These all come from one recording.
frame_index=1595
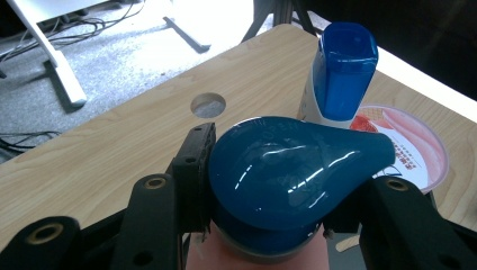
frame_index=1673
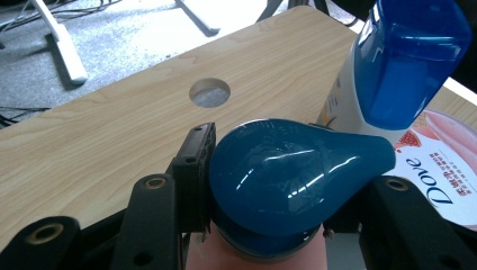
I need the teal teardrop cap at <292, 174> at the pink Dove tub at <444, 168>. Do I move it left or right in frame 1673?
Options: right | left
right
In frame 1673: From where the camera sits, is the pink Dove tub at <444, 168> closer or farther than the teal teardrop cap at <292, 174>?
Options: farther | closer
farther
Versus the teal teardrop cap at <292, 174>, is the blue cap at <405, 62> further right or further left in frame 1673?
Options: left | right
right
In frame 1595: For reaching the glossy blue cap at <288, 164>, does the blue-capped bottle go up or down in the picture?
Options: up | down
down
